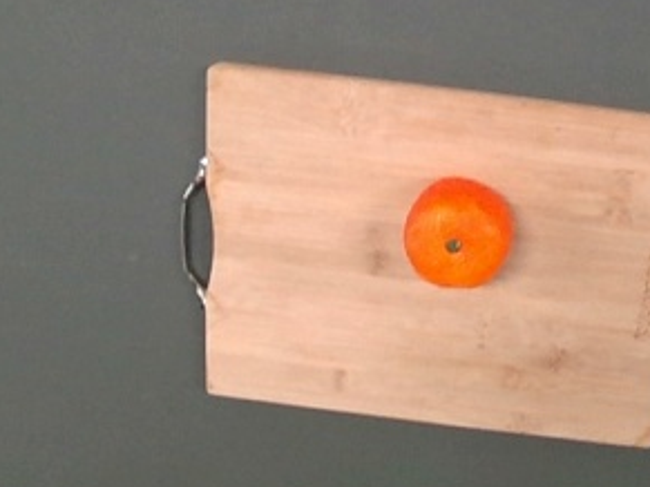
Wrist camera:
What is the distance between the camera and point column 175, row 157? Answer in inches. 23.9 inches
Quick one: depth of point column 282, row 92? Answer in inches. 22.3 inches
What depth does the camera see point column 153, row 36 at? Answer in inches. 23.0 inches
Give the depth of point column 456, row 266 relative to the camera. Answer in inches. 20.5 inches
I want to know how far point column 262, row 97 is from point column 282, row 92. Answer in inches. 0.5 inches
